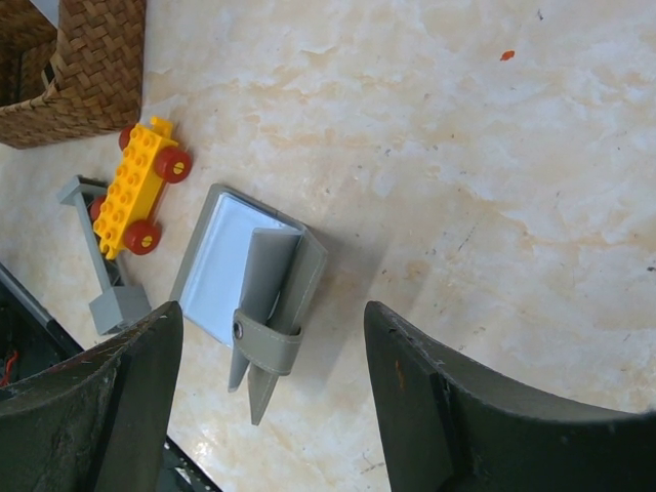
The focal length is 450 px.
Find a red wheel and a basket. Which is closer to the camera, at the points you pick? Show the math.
Red wheel: pixel (171, 159), depth ≈ 33.2 cm
Basket: pixel (5, 26), depth ≈ 42.4 cm
Depths: 33.2 < 42.4
Answer: red wheel
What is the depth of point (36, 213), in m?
0.452
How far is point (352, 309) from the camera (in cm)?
27.9
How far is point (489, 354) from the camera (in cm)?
23.9
